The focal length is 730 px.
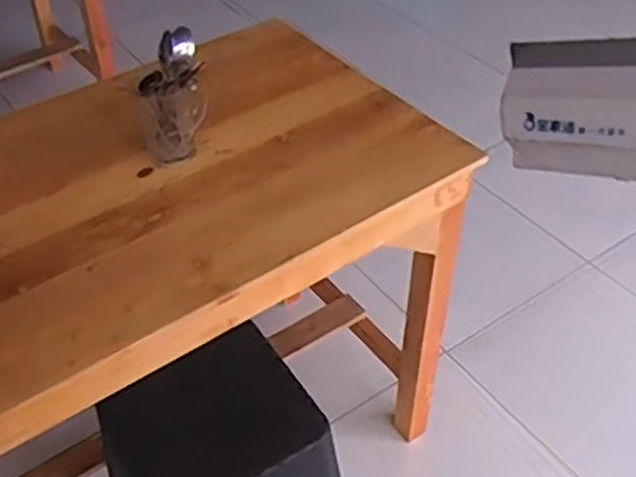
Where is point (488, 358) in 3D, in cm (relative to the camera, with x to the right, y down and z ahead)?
(40.0, 28.4, 174.8)

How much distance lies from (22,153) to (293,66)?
0.472m

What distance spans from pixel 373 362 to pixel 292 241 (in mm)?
733

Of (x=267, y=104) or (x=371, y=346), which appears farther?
(x=371, y=346)

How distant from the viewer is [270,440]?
3.491 feet

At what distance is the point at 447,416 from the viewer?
5.042ft

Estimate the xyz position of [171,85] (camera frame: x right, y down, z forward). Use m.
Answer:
(-0.195, -0.204, 0.961)

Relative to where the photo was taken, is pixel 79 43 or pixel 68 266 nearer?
pixel 68 266

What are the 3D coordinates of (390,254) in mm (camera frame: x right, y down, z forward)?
(165, 36, 1673)

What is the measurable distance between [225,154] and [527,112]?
0.753 metres

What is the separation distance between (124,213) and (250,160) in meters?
0.196

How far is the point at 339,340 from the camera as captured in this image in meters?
1.569

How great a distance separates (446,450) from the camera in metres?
1.506

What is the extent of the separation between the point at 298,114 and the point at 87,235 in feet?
1.315

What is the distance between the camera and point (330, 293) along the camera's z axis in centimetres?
165.5

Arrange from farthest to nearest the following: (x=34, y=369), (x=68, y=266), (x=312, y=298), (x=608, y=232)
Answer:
(x=608, y=232) > (x=312, y=298) > (x=68, y=266) > (x=34, y=369)

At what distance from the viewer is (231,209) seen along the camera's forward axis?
982 millimetres

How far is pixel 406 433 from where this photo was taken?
59.23 inches

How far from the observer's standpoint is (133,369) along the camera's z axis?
0.852 metres

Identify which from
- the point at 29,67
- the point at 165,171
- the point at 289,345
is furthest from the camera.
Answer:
the point at 29,67

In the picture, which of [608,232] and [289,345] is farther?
[608,232]

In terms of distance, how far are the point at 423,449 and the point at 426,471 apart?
1.71 inches

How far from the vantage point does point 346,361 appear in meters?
1.583
